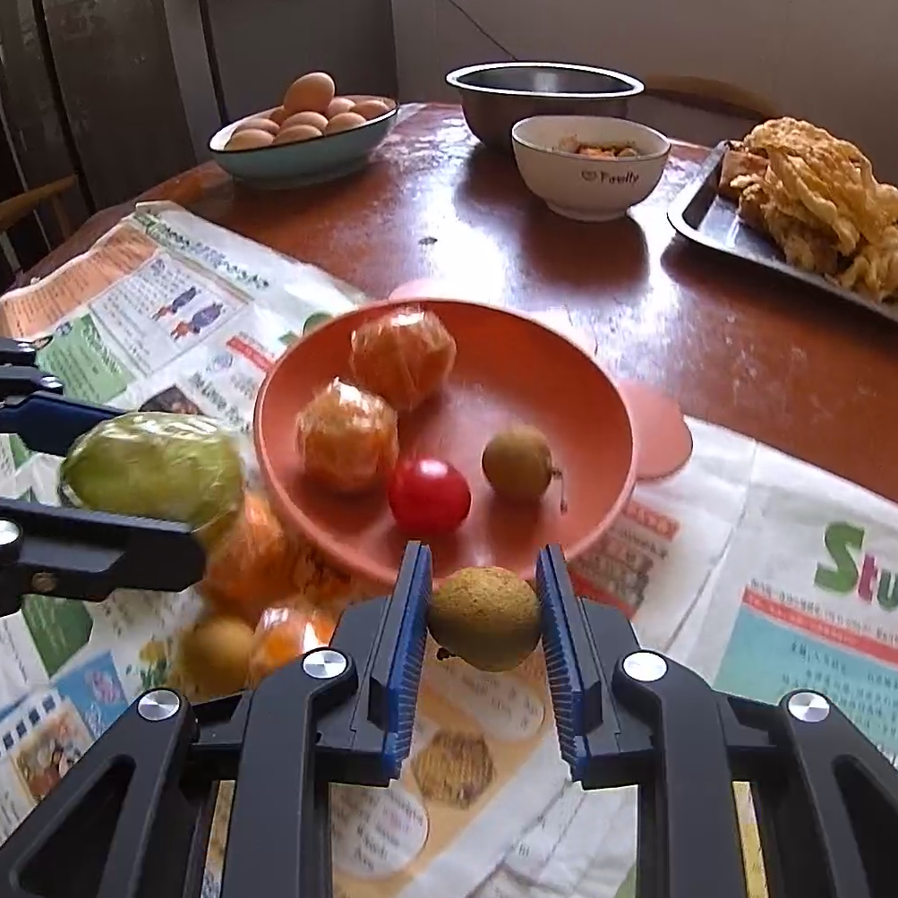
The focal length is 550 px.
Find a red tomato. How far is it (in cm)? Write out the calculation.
Pixel: (430, 495)
Opposite edges: (388, 498), (471, 498)
Size in pixels = 471 - 388 = 83 px
Actual size ≈ 2.8 cm
Depth = focal length · actual size / size in pixels = 550 · 2.8 / 83 = 18.6 cm
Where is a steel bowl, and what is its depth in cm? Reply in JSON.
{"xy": [543, 95], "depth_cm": 38.5}
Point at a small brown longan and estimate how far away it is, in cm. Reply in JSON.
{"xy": [486, 615], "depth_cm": 10.4}
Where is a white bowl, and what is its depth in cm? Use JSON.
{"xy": [590, 172], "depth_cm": 31.9}
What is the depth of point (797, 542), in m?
0.18
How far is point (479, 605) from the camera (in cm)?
10.5
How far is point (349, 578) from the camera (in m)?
0.18
